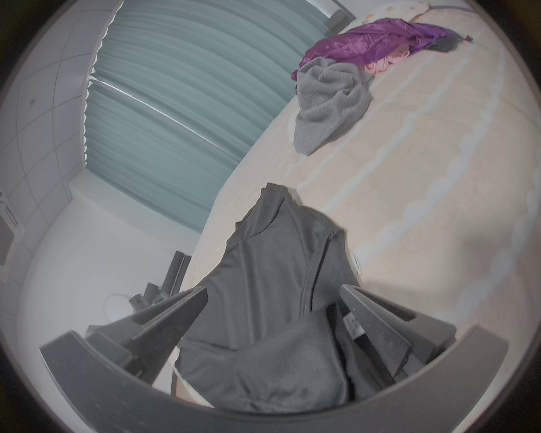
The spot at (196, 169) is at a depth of 166 centimeters.
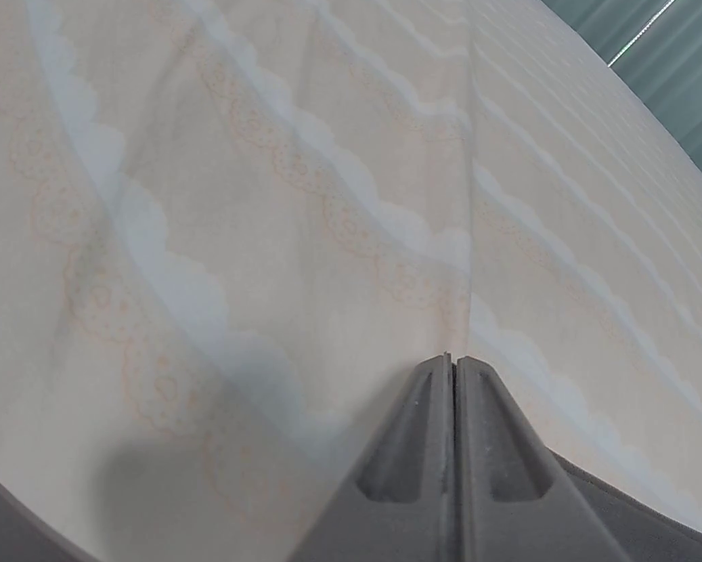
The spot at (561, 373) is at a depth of 13 centimeters.
